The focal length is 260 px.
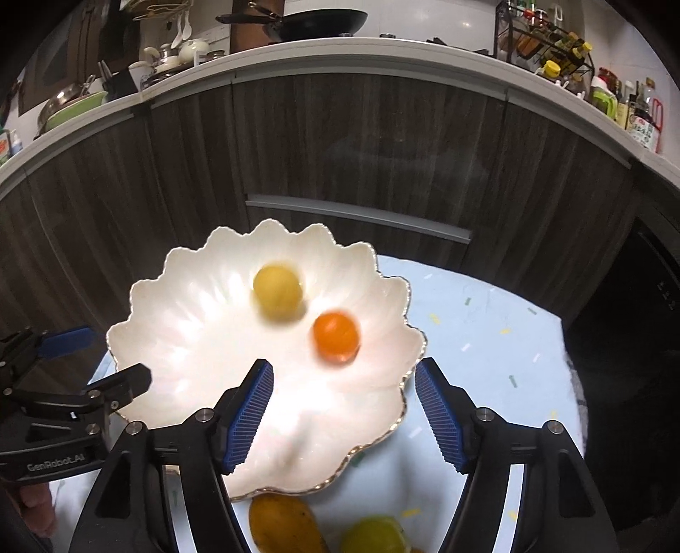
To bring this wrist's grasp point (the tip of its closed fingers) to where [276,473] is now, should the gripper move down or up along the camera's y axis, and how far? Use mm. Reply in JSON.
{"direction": "down", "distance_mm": 88}

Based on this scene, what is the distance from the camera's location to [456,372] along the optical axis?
23.9 centimetres

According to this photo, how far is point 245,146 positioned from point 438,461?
2.292ft

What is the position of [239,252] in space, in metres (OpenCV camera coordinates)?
(-0.125, -0.050, 0.292)

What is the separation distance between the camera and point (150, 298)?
0.733 ft

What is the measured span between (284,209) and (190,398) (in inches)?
21.33

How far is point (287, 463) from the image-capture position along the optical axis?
0.16 m

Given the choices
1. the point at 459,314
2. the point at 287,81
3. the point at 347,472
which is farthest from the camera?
the point at 287,81

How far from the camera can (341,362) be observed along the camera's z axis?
0.23m

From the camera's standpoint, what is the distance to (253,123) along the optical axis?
0.49 meters

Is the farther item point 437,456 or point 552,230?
point 552,230

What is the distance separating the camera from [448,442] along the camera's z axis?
0.236 feet

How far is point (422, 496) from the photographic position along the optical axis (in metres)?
0.16

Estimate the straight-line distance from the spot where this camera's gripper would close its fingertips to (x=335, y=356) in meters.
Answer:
0.10

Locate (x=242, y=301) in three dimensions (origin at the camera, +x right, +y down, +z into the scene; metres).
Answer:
(-0.118, 0.009, 0.288)

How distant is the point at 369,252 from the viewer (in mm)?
261

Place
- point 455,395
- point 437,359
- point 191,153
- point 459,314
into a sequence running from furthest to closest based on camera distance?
point 191,153 > point 459,314 > point 437,359 > point 455,395

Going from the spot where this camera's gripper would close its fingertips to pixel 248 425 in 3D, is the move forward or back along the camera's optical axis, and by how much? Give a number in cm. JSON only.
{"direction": "back", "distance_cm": 4.9}

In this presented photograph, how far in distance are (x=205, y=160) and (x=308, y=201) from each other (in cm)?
33.4

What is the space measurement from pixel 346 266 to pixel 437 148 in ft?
1.16

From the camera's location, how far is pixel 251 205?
656 mm

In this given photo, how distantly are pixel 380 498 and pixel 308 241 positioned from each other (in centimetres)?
26.7

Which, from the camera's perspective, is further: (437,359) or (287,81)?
(287,81)

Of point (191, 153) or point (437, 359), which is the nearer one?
point (437, 359)

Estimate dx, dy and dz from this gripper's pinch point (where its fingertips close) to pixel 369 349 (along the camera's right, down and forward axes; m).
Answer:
(0.022, 0.015, 0.107)

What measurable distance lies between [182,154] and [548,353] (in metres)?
0.94

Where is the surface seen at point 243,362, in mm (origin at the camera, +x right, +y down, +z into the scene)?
(-98, 67, 237)
